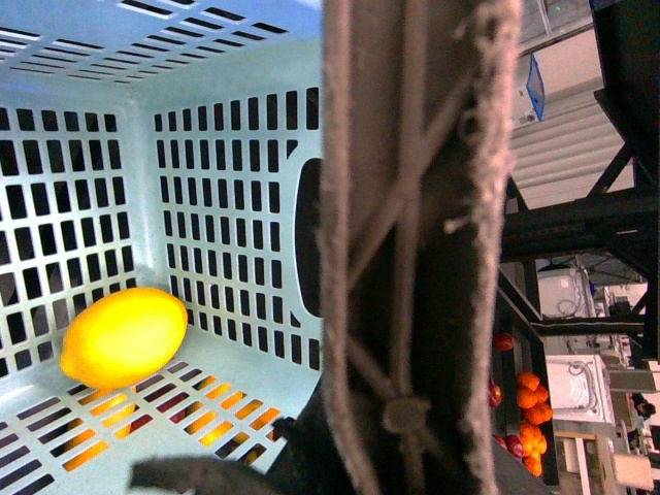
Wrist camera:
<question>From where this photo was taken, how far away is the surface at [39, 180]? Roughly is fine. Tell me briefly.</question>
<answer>Estimated at 260 millimeters.</answer>
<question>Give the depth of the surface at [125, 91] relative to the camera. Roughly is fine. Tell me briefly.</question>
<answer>Roughly 277 millimeters from the viewpoint.</answer>
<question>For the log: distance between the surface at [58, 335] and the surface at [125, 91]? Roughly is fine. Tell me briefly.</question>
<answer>Roughly 176 millimeters.</answer>
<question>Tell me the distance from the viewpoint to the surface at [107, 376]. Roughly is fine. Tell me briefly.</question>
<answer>Estimated at 252 millimeters.</answer>
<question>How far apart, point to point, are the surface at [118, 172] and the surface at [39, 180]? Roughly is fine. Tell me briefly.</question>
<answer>Just about 49 millimeters.</answer>
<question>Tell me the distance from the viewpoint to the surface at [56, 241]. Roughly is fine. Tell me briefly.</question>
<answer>About 277 millimeters from the camera.</answer>
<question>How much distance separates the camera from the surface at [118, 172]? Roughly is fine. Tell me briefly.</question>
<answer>Looks like 295 millimeters.</answer>
